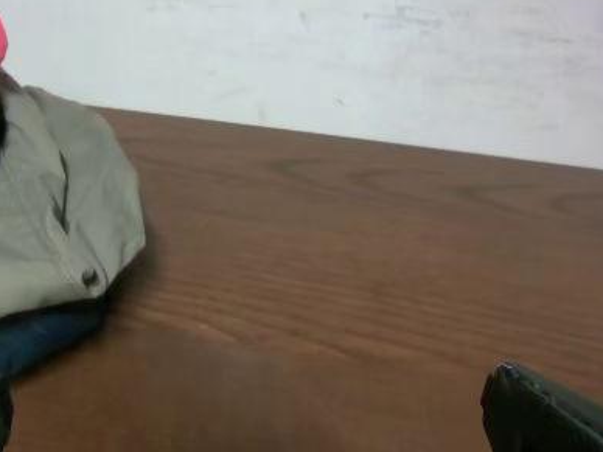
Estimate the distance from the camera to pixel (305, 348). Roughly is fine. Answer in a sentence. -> It's roughly 33 centimeters from the lens.
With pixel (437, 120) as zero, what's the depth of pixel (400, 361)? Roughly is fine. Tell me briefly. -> Approximately -27 centimeters.
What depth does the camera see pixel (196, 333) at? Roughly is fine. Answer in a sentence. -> Pixel (196, 333) sits about 32 centimeters away.
